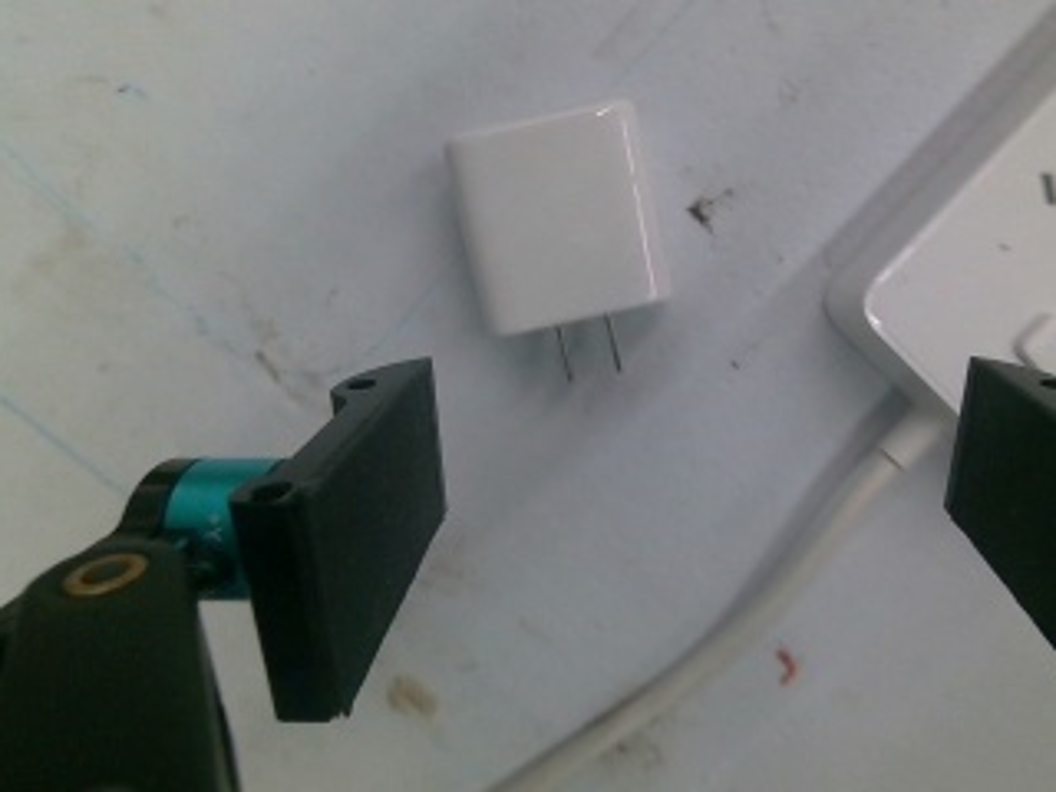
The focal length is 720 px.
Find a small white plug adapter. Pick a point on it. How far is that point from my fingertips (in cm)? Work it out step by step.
Where the fingertips would meet: at (695, 443), depth ≈ 11.4 cm
Small white plug adapter: at (556, 212), depth ≈ 16.5 cm
Forward = object depth - fingertip depth = 16.5 - 11.4 = 5.1 cm
Right of the fingertips ≈ -2.8 cm
Down from the fingertips ≈ -5.0 cm
Total distance = √(forward² + right² + down²) = √(5.1² + (-2.8)² + (-5.0)²) = 7.7 cm
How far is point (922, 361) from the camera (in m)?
0.174
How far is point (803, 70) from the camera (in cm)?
19.3
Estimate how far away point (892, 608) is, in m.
0.213
